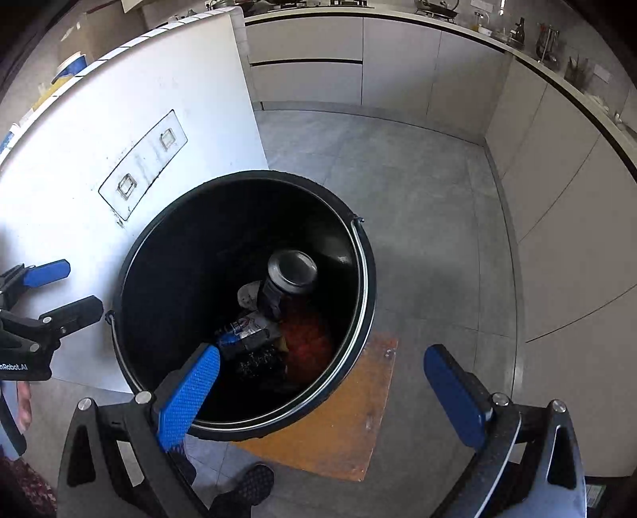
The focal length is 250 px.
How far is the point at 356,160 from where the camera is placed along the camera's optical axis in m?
1.19

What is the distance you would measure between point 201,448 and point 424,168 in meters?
1.64

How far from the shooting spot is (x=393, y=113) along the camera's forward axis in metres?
1.31

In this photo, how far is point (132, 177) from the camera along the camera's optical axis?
257mm

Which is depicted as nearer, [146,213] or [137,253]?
[137,253]

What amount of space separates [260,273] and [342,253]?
169 mm

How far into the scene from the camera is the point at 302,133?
1.34 meters

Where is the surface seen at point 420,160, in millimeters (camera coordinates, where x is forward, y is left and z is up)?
(1182, -557, 639)

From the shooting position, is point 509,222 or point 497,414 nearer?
point 497,414

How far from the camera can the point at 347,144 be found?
126.0 cm

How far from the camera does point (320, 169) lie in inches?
46.04

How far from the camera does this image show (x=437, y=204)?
3.401ft

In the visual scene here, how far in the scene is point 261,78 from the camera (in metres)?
1.27

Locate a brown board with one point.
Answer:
(358, 430)

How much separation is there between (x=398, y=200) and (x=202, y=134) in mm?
901

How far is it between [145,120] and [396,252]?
2.979 ft

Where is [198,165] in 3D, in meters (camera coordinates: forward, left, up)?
(0.392, 0.234, 0.209)

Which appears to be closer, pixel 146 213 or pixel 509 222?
pixel 146 213
